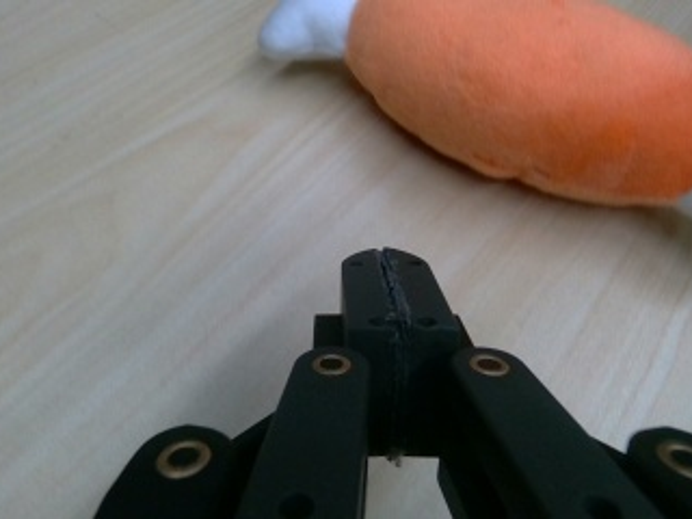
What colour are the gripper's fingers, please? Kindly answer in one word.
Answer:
Black
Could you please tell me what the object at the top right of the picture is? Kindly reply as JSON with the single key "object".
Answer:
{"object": "plush toy"}
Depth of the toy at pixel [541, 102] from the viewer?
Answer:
roughly 14.1 cm
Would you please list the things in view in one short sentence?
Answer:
An orange and white plush object and a black gripper are in view on a pale wood-grain surface.
